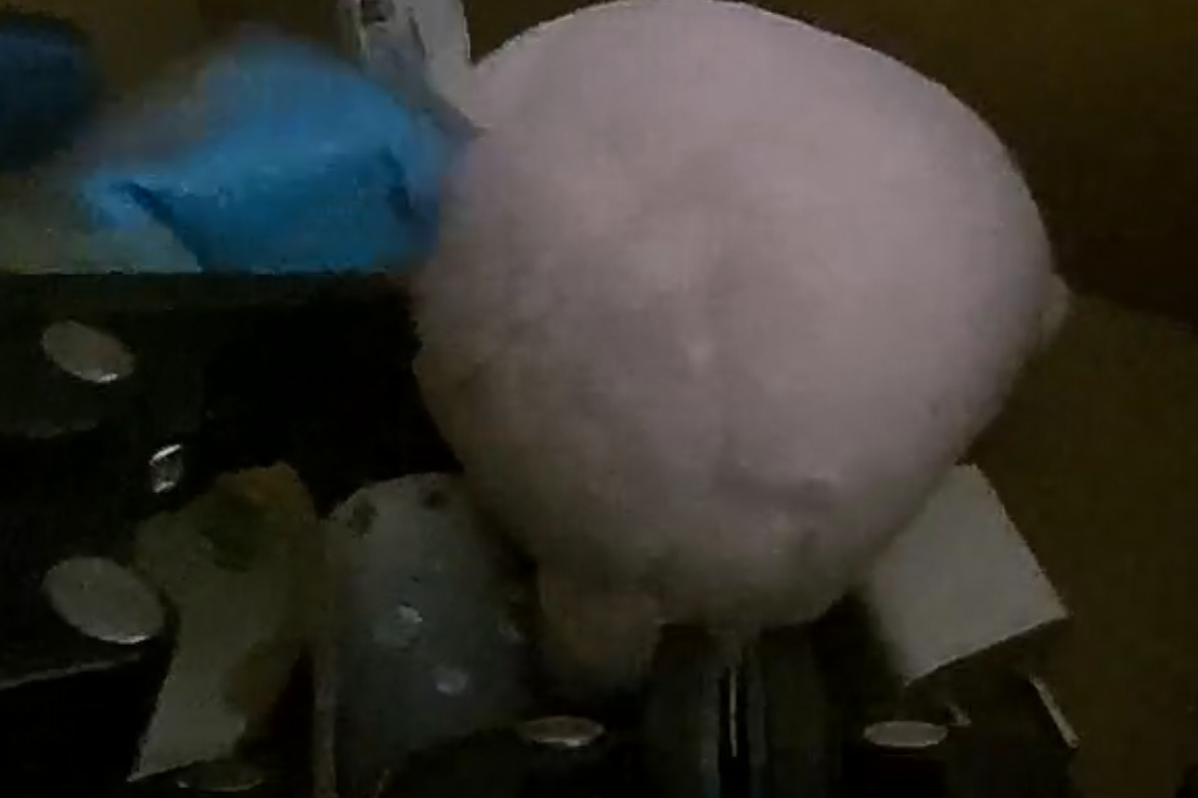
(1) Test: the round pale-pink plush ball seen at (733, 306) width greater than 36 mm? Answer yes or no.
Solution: yes
